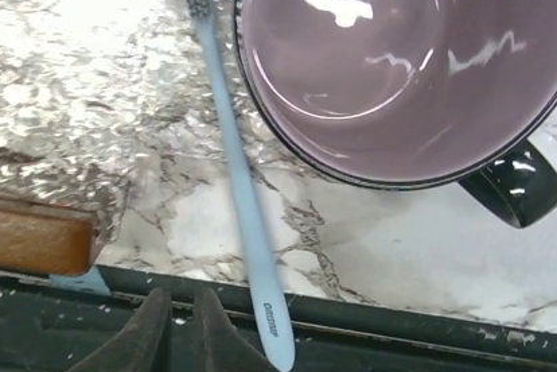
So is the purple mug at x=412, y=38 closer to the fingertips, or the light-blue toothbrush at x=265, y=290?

the light-blue toothbrush

